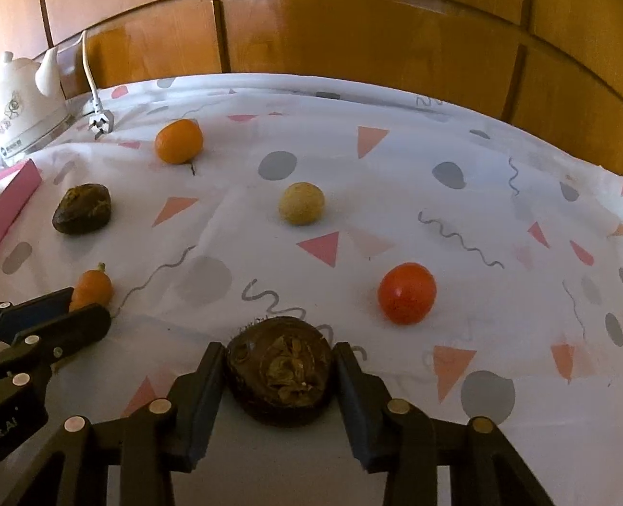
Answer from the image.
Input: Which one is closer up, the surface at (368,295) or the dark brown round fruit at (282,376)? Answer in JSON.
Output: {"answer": "dark brown round fruit at (282,376)"}
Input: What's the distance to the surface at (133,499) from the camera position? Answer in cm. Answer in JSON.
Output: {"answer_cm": 3.5}
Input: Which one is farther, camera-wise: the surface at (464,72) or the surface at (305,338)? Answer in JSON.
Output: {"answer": "surface at (464,72)"}
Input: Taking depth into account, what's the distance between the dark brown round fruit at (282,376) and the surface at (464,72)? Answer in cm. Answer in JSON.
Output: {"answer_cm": 38.4}
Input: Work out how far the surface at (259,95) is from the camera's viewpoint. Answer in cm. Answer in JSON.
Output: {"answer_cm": 31.3}
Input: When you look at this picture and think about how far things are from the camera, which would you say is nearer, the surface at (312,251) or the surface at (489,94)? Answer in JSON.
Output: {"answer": "surface at (312,251)"}
